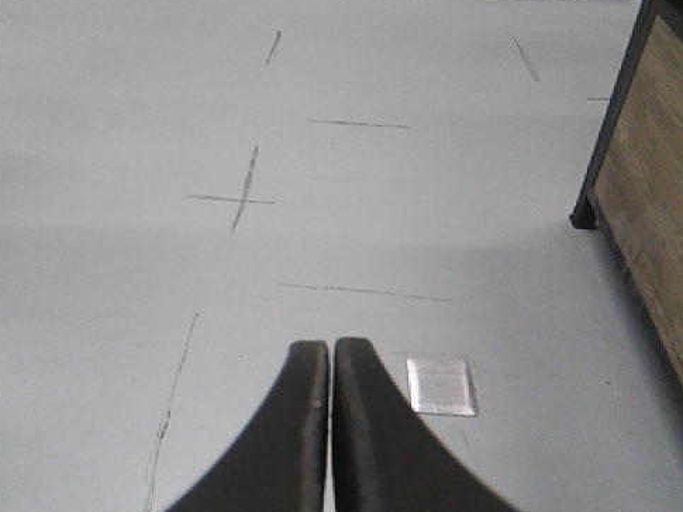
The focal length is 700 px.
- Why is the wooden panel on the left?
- It's on the right, not the left.
- Is the separation between the small metal floor plate near (444,387) and the camera under 1.8 m? Reply YES or NO.
- YES
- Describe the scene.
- A pale grey surface with scattered dark line marks fills most of the view. A small shiny square lies flat near the dark gripper fingers at the bottom. A brown wood-grain panel with a dark frame stands along the right edge.
- The spot at (466,10) is how far from the spot at (314,156)?
- 1.30 m
- What's the as-the-crow-flies distance from the spot at (516,217) to the small metal floor plate near (444,387)?
- 0.60 m
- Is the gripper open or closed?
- Nearly closed, with a thin gap.
- Verify: the spot at (172,376) has smaller depth from the camera than the spot at (164,101). Reply YES or NO.
- YES
